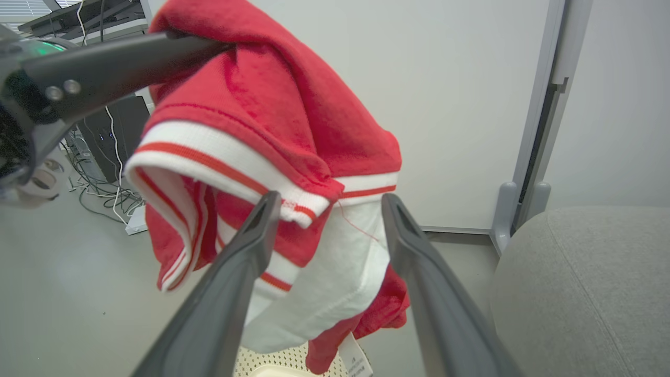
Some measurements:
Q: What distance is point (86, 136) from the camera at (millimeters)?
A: Roughly 1349 mm from the viewpoint.
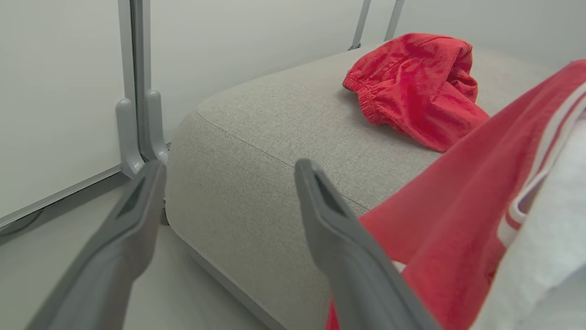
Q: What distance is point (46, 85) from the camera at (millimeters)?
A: Roughly 538 mm from the viewpoint.
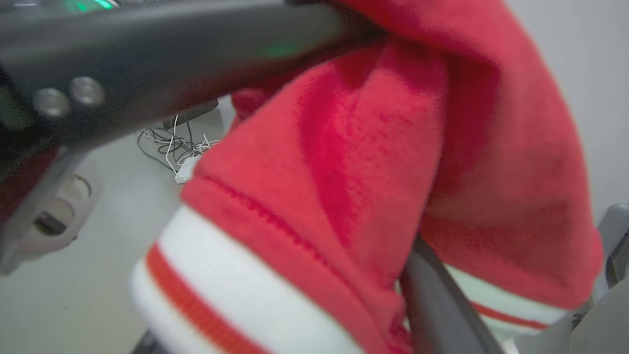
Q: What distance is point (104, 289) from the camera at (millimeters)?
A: Roughly 744 mm from the viewpoint.
